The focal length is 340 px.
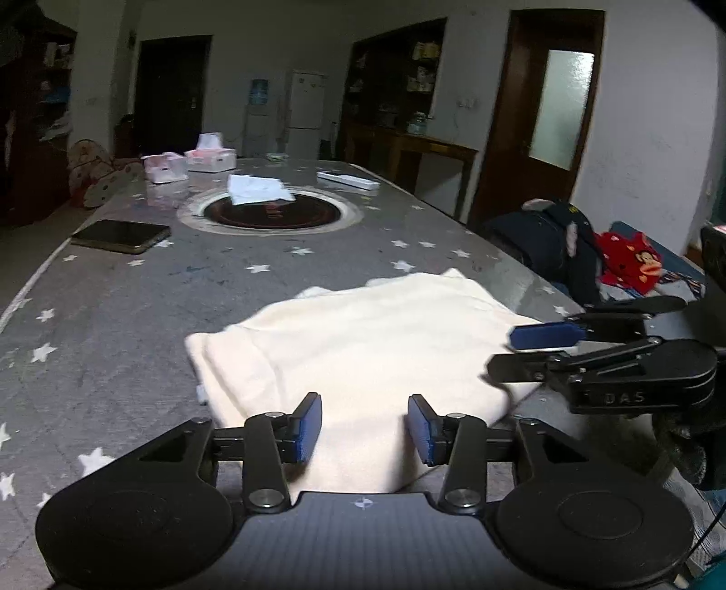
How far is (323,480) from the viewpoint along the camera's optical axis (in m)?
0.137

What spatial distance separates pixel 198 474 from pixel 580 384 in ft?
0.534

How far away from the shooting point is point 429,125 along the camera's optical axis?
105.08 inches

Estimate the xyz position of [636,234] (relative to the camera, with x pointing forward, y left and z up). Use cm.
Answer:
(118.2, -128.9, 40.2)

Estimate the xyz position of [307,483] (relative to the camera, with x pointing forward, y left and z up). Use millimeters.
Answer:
(136, 26, -73)

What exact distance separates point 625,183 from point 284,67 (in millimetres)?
4363

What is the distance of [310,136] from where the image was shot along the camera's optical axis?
4038 mm

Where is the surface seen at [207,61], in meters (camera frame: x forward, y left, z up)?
(3.127, 2.103, 3.436)

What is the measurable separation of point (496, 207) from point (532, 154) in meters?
0.543

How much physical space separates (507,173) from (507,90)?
684mm

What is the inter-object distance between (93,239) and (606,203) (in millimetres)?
2123

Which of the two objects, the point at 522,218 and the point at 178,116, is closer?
the point at 522,218

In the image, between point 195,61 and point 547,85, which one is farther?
point 195,61

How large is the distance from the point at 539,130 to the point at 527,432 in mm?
2743

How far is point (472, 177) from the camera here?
2414mm

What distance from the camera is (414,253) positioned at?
434mm

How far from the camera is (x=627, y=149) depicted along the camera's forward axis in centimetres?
124.1

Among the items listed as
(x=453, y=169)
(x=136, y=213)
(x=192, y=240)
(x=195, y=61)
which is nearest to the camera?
(x=192, y=240)

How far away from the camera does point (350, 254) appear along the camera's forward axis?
1.309 ft

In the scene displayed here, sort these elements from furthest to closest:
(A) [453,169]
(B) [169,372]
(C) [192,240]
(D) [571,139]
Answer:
(A) [453,169] → (D) [571,139] → (C) [192,240] → (B) [169,372]

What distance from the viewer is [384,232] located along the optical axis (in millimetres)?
492

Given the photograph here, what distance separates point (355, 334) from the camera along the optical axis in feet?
0.750
